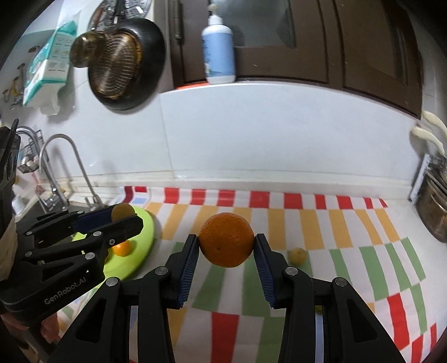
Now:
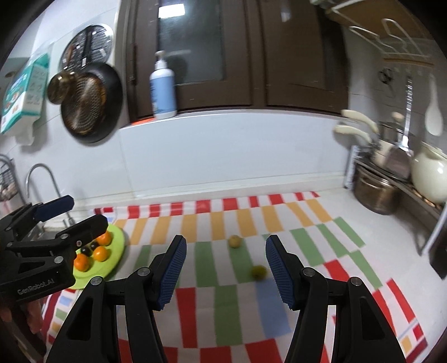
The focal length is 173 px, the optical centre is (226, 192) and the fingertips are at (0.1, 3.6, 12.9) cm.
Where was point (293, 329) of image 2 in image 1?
out of view
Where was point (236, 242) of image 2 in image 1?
[300, 259]
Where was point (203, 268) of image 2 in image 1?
[253, 288]
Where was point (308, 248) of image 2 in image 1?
[375, 275]
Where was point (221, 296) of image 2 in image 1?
[270, 331]
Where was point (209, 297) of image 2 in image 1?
[255, 331]
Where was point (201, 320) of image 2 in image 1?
[239, 358]
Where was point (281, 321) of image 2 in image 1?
out of view
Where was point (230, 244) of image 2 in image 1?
[291, 259]
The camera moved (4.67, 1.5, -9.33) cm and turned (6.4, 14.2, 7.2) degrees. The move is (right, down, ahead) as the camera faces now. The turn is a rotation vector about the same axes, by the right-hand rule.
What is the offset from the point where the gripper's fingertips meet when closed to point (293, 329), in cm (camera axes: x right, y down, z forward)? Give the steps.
Match in image 1: out of view, so can't triangulate
Depth ≈ 17.7 cm
Right of the camera ≈ 9.7 cm
Down from the camera ≈ 19.9 cm
From the fingertips = (right, down, depth) - fingertips = (9.7, 19.9, 17.7) - (0.1, 3.6, 12.9) = (9.6, 16.3, 4.8) cm
Would closing now pinch that exact spot? no
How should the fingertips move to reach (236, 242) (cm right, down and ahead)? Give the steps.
Match in image 1: (300, 259)
Lens distortion: too large to triangulate
Depth ≈ 32.9 cm
Right of the camera ≈ 2.1 cm
Down from the camera ≈ 9.9 cm
From the fingertips = (right, down, depth) - fingertips = (2.1, 9.9, 32.9) - (0.1, 3.6, 12.9) = (2.0, 6.3, 20.0) cm
Would closing now pinch that exact spot? no
